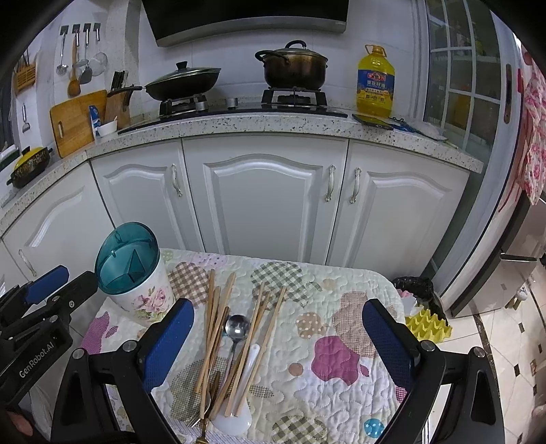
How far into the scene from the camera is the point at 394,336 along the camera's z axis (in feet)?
0.233

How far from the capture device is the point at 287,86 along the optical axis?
0.556 meters

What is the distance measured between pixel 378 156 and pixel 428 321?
527 mm

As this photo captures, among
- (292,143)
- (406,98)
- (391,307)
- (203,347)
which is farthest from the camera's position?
(406,98)

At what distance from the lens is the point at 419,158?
443 millimetres

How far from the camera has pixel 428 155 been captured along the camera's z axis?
42.8cm

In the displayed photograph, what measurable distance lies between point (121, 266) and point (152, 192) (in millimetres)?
406

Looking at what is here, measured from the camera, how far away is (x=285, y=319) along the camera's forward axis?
1.071 ft

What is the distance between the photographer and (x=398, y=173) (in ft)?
1.597

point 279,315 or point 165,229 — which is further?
point 165,229

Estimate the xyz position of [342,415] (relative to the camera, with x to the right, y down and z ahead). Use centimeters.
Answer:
(9.0, 23.2, 19.9)

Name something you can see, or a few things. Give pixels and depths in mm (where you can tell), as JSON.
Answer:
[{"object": "white spoon", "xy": [234, 424]}, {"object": "quilted cloth", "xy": [341, 342], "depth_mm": 290}, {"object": "metal spoon", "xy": [236, 326], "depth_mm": 295}, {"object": "yellow egg tray", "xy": [430, 324], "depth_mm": 488}, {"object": "wok", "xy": [183, 82], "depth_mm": 539}]

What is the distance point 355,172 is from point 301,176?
0.144 metres

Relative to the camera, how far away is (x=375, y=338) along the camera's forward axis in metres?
0.087

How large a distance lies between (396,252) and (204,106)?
812 millimetres

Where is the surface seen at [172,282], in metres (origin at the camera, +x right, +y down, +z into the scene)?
(-0.204, 0.081, 0.378)

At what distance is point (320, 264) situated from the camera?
743 mm

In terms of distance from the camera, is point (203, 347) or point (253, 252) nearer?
point (203, 347)
